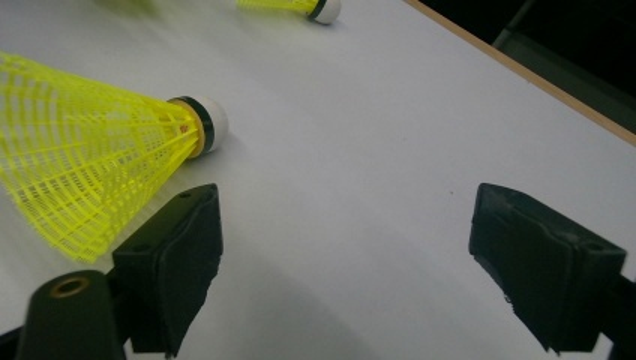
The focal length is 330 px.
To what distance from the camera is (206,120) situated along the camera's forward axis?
0.138 meters

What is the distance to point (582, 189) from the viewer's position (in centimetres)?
23.7

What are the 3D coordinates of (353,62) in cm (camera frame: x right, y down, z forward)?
(2.8, -9.2, 25.6)

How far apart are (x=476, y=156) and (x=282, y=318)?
0.566ft

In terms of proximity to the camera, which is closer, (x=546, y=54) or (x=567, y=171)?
(x=567, y=171)

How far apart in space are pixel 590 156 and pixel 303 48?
0.254 metres

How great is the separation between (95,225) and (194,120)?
0.055 meters

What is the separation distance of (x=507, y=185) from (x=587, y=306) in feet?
0.557

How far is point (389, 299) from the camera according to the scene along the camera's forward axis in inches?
5.51

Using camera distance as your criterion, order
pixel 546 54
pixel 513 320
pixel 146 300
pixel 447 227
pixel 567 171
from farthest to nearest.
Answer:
pixel 546 54
pixel 567 171
pixel 447 227
pixel 513 320
pixel 146 300

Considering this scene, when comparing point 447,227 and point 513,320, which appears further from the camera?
point 447,227

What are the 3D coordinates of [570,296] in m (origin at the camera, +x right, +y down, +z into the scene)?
(0.049, 0.022, 0.062)

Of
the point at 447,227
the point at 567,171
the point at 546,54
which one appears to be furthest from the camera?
the point at 546,54

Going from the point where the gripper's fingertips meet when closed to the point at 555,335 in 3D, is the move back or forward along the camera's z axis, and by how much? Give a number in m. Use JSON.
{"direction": "back", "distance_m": 0.046}

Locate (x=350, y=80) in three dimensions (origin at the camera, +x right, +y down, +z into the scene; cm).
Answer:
(2.4, -7.3, 23.8)

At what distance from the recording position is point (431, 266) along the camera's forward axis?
156 millimetres

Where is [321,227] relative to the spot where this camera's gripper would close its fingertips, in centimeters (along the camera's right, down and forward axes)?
(-0.7, 1.6, 4.0)

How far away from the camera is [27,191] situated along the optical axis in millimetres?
118

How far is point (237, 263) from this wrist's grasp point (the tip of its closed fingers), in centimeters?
5.2

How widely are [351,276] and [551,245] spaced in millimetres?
87

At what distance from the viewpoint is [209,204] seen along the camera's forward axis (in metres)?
0.087

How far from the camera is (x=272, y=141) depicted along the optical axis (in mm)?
178

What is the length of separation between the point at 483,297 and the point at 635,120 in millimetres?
1650

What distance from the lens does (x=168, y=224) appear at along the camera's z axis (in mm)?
71

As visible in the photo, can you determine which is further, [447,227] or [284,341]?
[447,227]

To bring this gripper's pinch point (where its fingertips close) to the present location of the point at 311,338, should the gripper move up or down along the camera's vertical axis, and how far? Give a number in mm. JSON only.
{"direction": "down", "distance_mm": 53}

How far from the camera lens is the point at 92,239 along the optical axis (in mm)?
117
